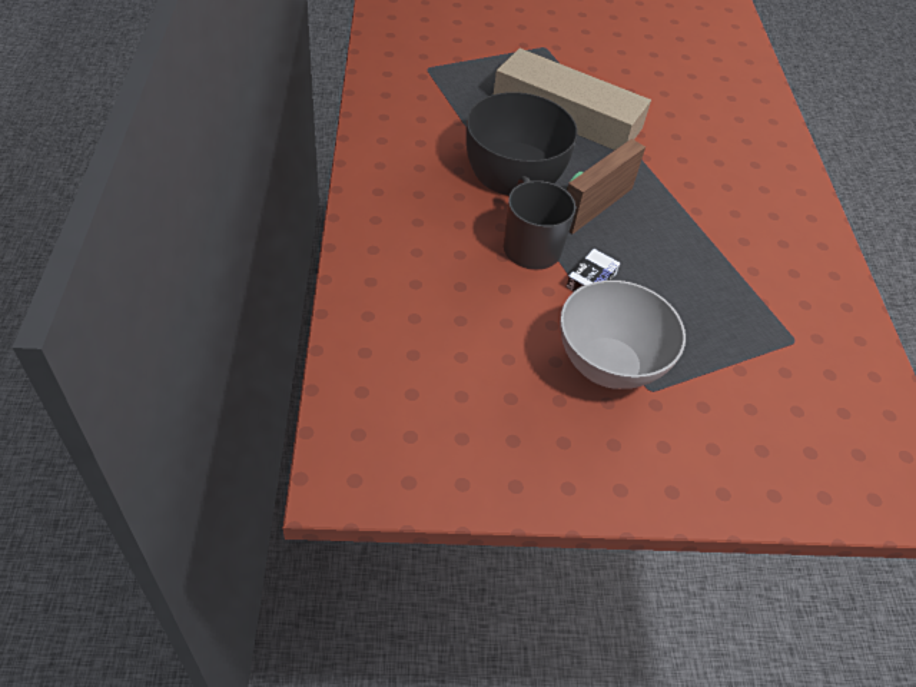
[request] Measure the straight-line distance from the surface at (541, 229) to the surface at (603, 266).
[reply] ~0.10 m
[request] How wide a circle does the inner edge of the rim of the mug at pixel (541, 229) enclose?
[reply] ~0.08 m
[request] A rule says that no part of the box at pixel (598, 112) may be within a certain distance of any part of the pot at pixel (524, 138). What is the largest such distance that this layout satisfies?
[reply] ~0.05 m
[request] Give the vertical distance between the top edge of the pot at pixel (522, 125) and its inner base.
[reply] ~0.07 m
